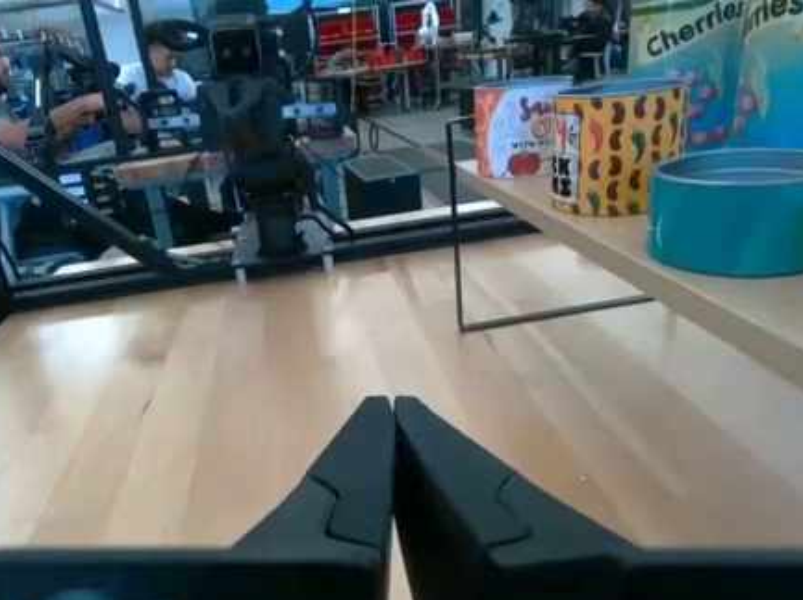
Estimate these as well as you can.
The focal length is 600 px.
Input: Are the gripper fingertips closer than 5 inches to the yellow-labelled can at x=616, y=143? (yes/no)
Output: No.
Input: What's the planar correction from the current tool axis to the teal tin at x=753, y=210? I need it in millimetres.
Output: 131 millimetres to the right, then 23 millimetres up.
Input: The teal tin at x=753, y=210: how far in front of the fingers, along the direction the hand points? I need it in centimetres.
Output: 10.6 centimetres.
